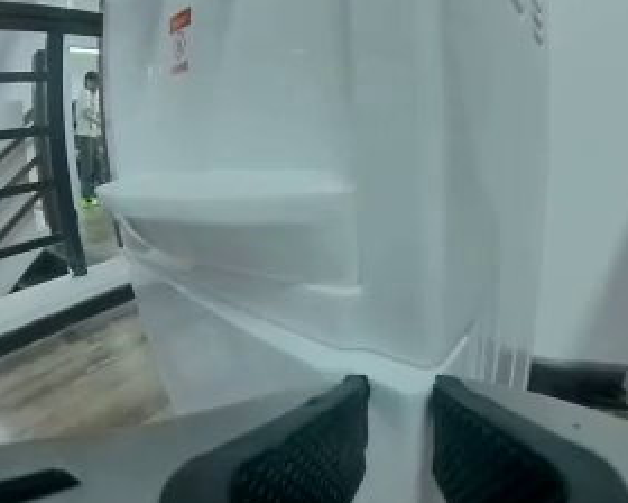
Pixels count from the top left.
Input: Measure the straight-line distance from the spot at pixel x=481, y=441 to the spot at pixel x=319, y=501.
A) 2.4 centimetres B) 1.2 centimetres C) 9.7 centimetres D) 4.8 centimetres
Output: D
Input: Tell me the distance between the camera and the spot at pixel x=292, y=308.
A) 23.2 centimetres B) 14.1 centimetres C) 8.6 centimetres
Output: B
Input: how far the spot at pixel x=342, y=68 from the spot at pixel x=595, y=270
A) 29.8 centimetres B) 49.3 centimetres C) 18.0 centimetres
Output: B
